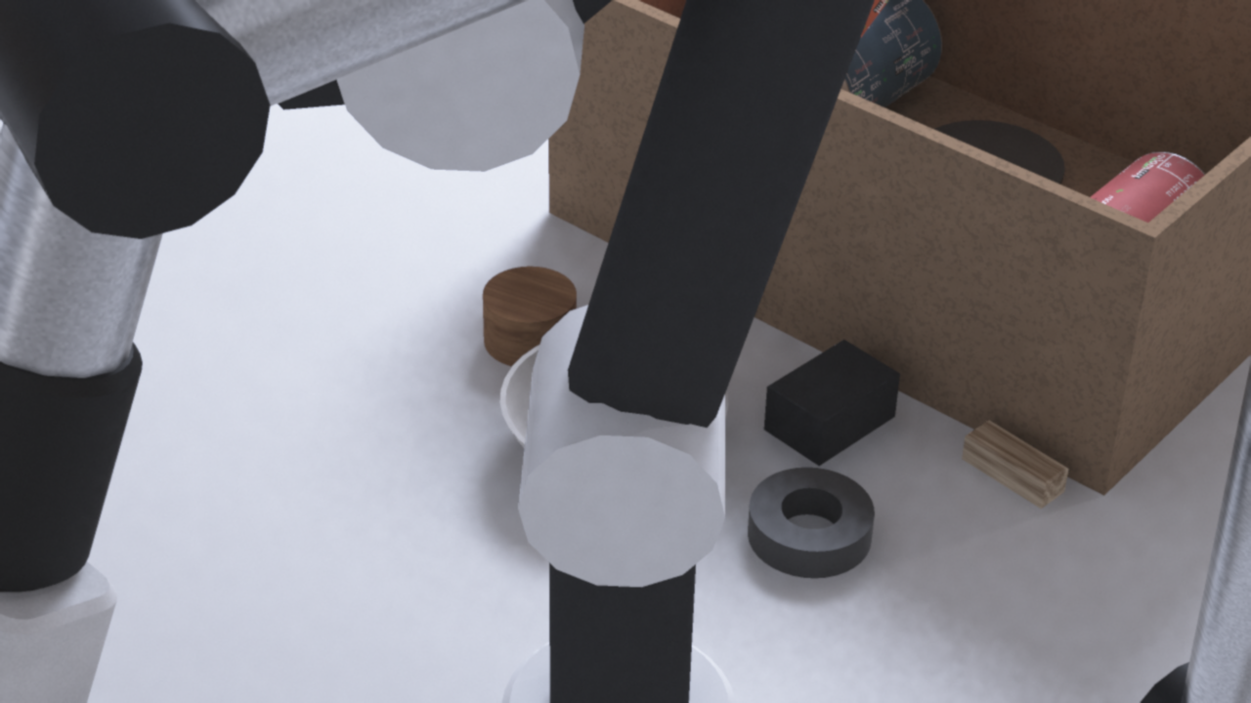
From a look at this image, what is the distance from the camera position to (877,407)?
126.1 centimetres

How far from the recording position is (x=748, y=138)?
0.83 meters

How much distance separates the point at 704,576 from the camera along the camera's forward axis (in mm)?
1179

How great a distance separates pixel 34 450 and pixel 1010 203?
2.382 feet

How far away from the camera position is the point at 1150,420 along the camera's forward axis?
1.24 m

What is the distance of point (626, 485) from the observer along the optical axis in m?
0.92

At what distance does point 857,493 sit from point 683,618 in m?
0.23

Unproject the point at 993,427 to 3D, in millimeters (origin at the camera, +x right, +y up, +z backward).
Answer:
(200, -41, -1248)

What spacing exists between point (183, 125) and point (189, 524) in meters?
0.72

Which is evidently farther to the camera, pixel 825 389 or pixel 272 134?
pixel 272 134

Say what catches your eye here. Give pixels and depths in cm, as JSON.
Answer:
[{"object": "box", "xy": [831, 401], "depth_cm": 124.0}]

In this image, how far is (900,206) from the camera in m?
1.23

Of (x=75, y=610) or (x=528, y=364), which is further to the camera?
(x=528, y=364)

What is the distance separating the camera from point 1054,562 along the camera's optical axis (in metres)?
1.19

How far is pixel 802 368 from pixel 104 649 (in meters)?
0.40

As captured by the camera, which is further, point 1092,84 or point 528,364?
point 1092,84

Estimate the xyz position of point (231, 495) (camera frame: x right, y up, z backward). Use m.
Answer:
(-0.210, -0.077, -1.221)

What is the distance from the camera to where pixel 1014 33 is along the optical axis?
4.916ft
